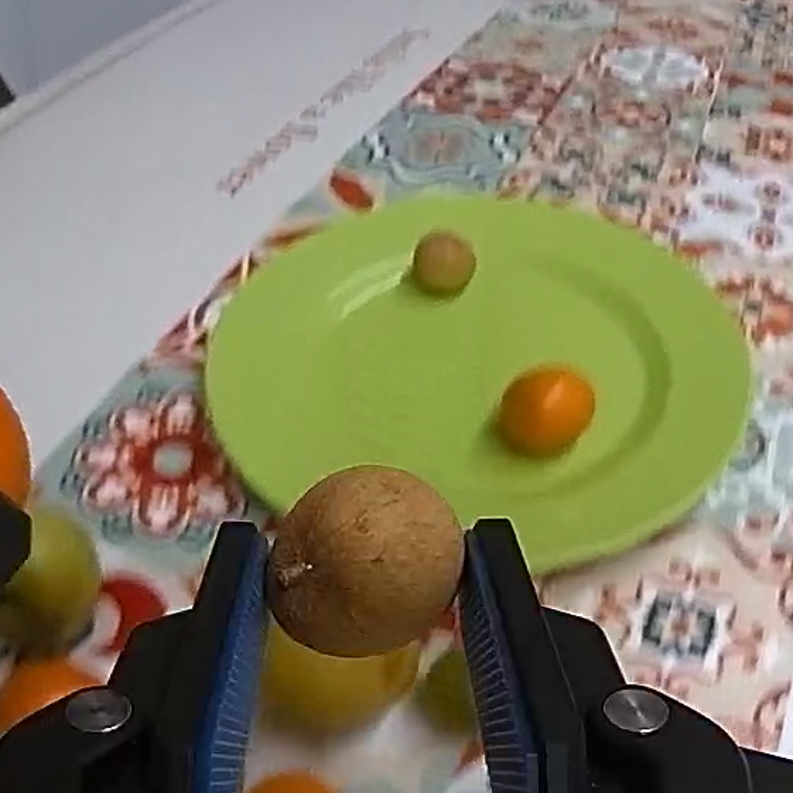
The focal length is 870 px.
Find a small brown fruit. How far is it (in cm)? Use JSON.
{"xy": [362, 573], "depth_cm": 10.2}
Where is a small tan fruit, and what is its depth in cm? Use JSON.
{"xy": [440, 260], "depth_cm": 38.4}
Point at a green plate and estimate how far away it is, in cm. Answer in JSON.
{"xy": [331, 362], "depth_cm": 36.4}
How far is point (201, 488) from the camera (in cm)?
32.2
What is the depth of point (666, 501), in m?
0.275
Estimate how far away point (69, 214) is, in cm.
49.0
